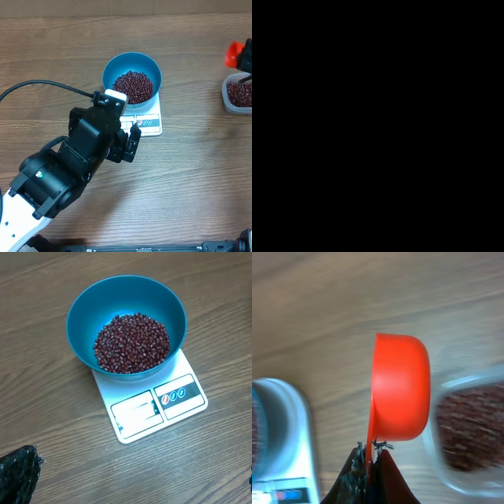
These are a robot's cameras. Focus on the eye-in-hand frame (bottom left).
In the gripper's forward direction, the gap from the tips to the scale at (156, 403) measures 23.2 centimetres.
The gripper is lined up with the bowl at (86, 309) once it moves 9.8 centimetres to the left and 1.5 centimetres up.
The fingertips would come level with the beans at (131, 343) after a forward move of 28.1 centimetres.
In the gripper's forward direction, the gap from the tips to the bowl at (86, 309) measures 28.7 centimetres.
